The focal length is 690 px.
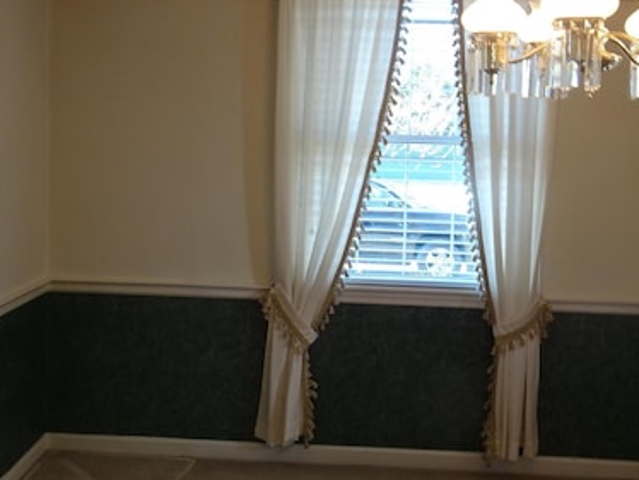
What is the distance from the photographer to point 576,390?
3.52m

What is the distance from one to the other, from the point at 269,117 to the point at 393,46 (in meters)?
0.70

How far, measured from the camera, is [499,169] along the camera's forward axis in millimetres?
3313

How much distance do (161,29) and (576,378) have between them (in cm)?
270

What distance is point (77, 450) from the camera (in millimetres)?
3648

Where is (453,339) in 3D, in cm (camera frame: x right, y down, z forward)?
(67, 49, 352)

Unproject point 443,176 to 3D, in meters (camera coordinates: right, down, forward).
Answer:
(0.62, -0.32, 3.49)

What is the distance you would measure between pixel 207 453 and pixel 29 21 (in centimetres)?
234

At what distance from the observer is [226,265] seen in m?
3.55

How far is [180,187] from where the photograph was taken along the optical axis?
3.50 meters

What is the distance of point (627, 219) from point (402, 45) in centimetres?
139

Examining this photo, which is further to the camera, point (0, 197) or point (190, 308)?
point (190, 308)

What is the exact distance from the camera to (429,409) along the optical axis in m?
3.57

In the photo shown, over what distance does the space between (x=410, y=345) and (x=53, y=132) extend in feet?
6.99

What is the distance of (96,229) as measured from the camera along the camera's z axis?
3.55 meters

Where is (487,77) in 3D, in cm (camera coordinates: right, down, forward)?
(44, -42, 180)

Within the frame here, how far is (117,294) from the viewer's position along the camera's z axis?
3.58 metres

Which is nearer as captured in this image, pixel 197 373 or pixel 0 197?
pixel 0 197

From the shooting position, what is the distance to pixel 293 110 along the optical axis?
3322 mm

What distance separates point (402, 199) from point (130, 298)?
149 cm
